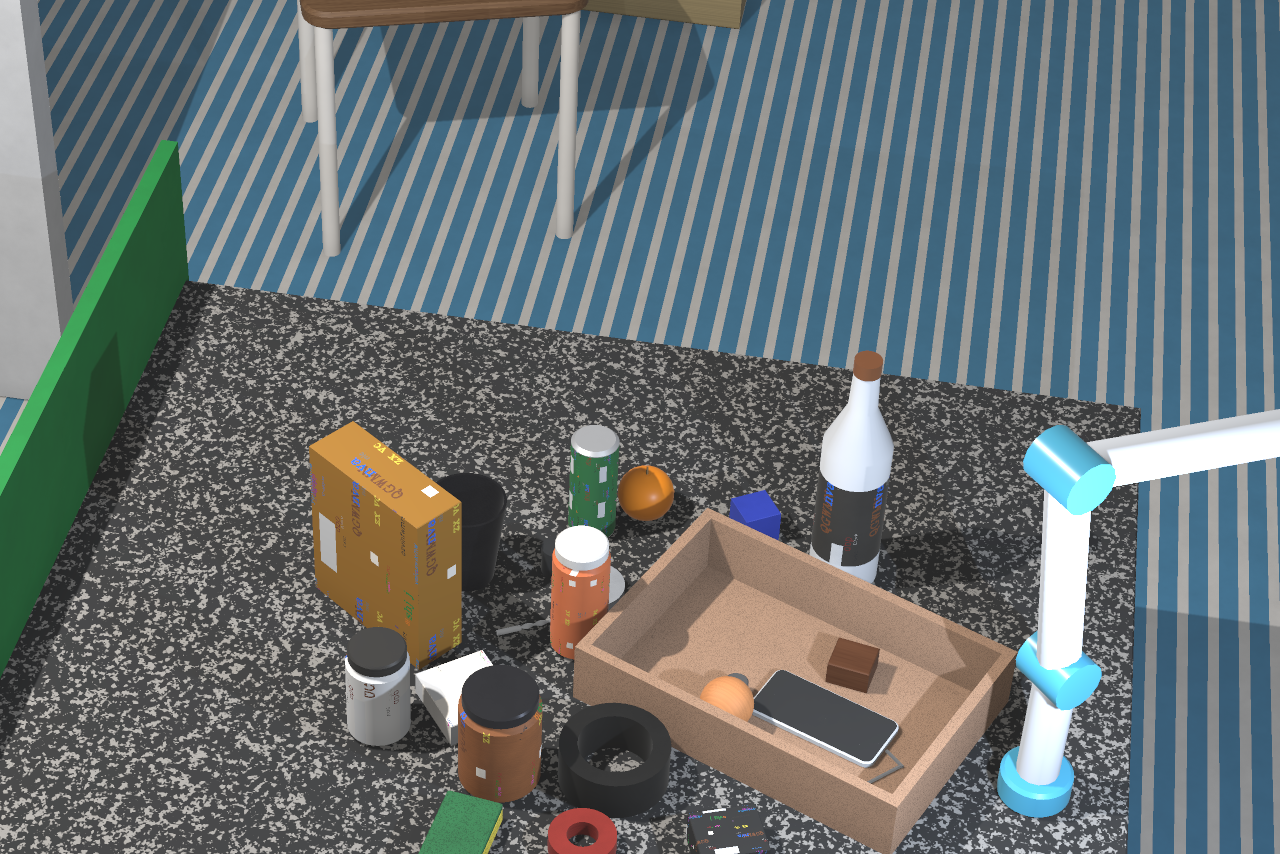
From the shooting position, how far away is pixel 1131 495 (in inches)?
124.42

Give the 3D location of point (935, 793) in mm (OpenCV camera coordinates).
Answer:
(301, 373, 2793)

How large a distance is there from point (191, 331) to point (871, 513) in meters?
0.89

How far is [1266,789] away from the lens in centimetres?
363.8

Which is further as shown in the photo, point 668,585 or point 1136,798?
point 1136,798

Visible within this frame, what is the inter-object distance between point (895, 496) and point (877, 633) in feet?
0.81

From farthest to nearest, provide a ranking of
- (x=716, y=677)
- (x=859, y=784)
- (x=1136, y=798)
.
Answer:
(x=1136, y=798) > (x=716, y=677) > (x=859, y=784)

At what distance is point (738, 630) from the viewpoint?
296.3cm

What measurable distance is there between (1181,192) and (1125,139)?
169mm

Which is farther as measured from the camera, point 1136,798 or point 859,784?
point 1136,798

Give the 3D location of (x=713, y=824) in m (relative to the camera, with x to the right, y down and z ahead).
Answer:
(0.073, 0.392, 2.711)

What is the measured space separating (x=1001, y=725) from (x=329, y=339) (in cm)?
96.4

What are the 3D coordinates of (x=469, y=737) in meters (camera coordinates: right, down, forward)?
(-0.169, 0.307, 2.715)

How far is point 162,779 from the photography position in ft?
9.09

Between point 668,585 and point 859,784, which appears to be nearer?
point 859,784

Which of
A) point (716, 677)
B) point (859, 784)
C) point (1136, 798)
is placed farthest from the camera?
point (1136, 798)

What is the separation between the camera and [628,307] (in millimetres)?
4354

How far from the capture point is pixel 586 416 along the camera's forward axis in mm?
3224

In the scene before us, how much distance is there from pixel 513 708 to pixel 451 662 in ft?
0.63

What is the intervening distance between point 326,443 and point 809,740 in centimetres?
58.9

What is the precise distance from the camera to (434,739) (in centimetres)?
282.9

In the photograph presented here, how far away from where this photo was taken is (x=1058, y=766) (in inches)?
108.77

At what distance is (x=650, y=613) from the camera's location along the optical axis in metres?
2.94
